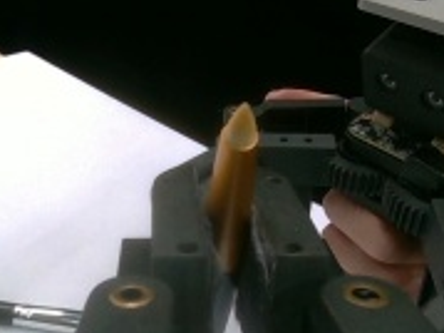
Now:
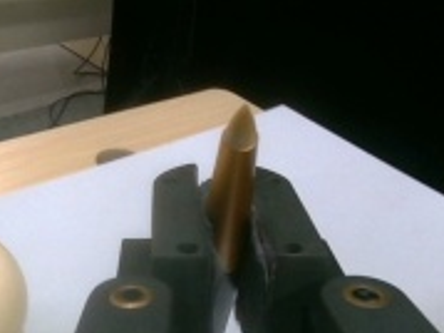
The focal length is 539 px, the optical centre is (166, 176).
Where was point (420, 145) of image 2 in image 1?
[198, 103]
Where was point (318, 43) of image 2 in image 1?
[100, 4]
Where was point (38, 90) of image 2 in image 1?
out of view
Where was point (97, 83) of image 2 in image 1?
out of view
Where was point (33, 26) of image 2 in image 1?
out of view
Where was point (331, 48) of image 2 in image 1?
[111, 9]
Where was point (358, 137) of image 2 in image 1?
[144, 99]
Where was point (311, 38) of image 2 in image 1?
out of view
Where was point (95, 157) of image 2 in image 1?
out of view
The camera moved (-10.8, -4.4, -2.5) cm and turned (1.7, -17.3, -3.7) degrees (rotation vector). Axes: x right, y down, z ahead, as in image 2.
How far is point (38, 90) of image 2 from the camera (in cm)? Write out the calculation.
In image 1: out of view, so can't triangulate
Depth by eye ≈ 202.7 cm
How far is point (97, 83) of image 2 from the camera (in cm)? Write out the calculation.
In image 1: out of view, so can't triangulate
Depth by eye ≈ 219.4 cm
